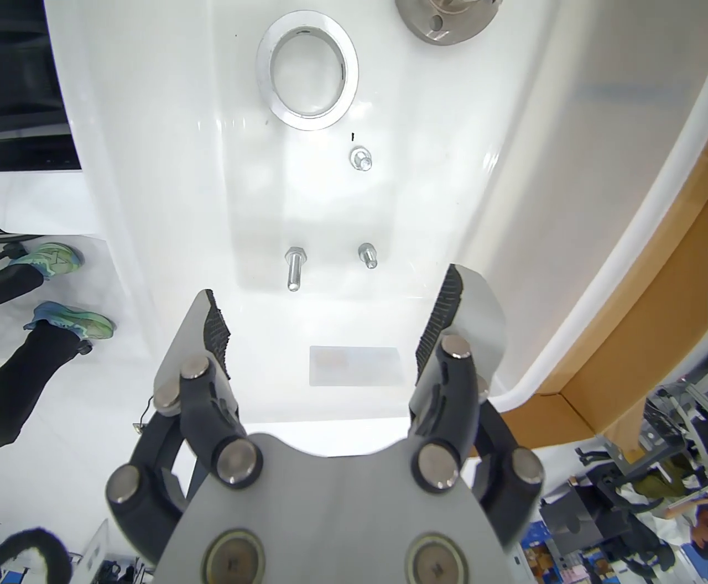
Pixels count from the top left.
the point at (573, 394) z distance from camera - 32.5 centimetres
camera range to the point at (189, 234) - 17.9 centimetres
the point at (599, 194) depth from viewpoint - 10.7 centimetres
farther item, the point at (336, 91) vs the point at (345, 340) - The point at (345, 340)
